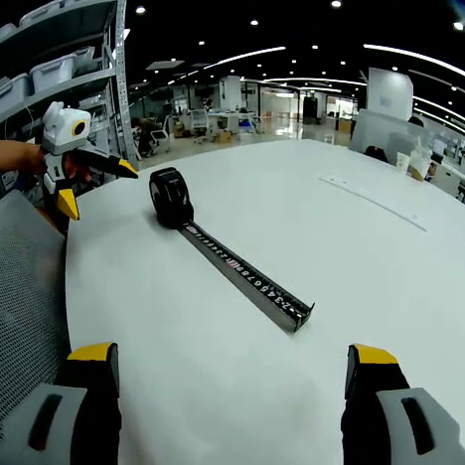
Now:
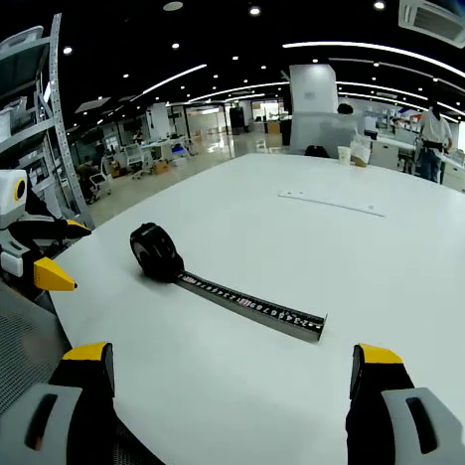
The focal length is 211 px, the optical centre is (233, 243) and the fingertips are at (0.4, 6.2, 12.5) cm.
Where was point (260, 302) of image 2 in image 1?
[249, 268]
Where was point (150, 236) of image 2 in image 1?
[165, 178]
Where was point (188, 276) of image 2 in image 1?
[192, 226]
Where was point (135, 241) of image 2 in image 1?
[152, 181]
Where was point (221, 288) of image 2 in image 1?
[217, 244]
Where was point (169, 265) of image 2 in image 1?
[178, 211]
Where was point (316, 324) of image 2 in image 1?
[299, 312]
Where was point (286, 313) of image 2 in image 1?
[271, 288]
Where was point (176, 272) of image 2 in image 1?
[183, 220]
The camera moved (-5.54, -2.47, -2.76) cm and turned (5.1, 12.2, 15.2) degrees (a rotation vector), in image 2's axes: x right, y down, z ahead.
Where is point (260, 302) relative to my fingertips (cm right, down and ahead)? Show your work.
Match in image 1: (249, 268)
Lens distortion: small
With the camera's turn undone = (249, 268) rotated by (-5.1, -12.2, -15.2) degrees = (213, 288)
Disparity in x = 213 - 260 = -47 px
Pixels from centre = 213 - 233 = -20 px
Depth = (focal length * move right - pixels from centre * move ahead) / disparity = (211 * (-5.54) - (-20) * (-2.76)) / (-47) = (-1168.94 - 55.2) / (-47) = -1224.14 / (-47) = 26.0 cm
Right of the camera ≈ 3.6 cm
Down from the camera ≈ 7.4 cm
Offset = (right, down, depth) - fingertips = (3.6, 7.4, 26.0) - (0.4, 6.2, 12.5) = (3.2, 1.2, 13.5) cm
Between the fingers? no
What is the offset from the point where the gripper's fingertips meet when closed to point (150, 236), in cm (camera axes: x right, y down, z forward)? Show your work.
Match in image 1: (165, 178)
Lens distortion: small
With the camera's turn undone = (165, 178) rotated by (-5.1, -12.2, -15.2) degrees = (99, 220)
Disparity in x = 99 - 150 = -51 px
Pixels from centre = 99 - 233 = -134 px
Depth = (focal length * move right - pixels from centre * move ahead) / disparity = (211 * (-5.54) - (-134) * (-2.76)) / (-51) = (-1168.94 - 369.84) / (-51) = -1538.78 / (-51) = 30.2 cm
Right of the camera ≈ -12.5 cm
Down from the camera ≈ -1.1 cm
Offset = (right, down, depth) - fingertips = (-12.5, -1.1, 30.2) - (0.4, 6.2, 12.5) = (-12.9, -7.3, 17.7) cm
Between the fingers? no
